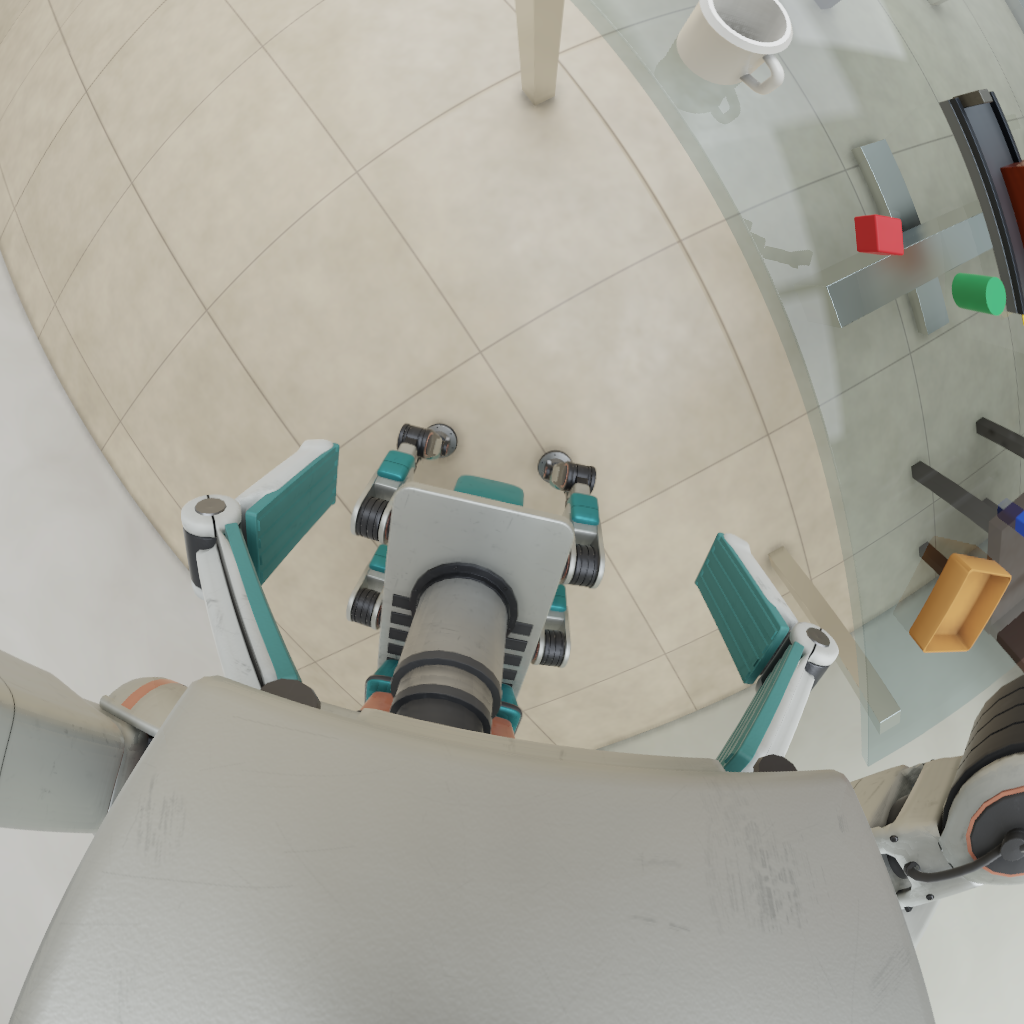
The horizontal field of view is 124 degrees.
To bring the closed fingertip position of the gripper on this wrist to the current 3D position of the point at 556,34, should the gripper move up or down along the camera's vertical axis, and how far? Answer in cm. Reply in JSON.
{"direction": "up", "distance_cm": 87.3}

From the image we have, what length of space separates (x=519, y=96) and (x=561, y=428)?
0.906 m

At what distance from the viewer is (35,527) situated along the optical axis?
0.982 metres

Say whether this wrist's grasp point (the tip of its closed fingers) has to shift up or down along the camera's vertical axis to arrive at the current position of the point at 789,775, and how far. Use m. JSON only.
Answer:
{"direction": "down", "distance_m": 0.036}

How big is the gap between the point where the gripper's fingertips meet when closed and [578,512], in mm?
755

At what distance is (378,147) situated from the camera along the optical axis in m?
0.927

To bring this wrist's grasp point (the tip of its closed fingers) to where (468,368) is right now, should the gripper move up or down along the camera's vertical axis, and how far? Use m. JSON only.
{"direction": "up", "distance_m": 0.375}

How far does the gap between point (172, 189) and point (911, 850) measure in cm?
188.5

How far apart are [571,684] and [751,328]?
1346 mm

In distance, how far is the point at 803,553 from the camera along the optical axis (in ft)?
4.565

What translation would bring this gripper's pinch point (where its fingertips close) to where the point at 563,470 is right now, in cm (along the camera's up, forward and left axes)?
(9.2, 85.7, -10.7)

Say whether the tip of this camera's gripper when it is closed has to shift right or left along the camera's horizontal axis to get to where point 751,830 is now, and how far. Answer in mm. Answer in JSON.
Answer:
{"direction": "right", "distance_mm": 23}

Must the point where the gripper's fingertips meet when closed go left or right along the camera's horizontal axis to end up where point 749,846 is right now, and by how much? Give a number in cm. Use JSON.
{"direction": "right", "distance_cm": 2.2}

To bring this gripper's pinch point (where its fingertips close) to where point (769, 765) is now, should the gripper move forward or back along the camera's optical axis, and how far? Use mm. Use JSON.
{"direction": "back", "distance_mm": 114}

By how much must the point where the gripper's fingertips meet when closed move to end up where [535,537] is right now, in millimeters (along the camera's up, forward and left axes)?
(-40, 597, -32)

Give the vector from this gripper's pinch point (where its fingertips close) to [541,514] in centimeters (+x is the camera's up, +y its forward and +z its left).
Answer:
(-0.3, 58.7, -4.1)

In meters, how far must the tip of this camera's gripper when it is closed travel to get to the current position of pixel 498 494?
0.666

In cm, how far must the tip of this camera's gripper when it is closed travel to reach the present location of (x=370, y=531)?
72.4

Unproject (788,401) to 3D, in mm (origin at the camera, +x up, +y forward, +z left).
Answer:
(316, 1174, -792)

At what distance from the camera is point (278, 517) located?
125 mm
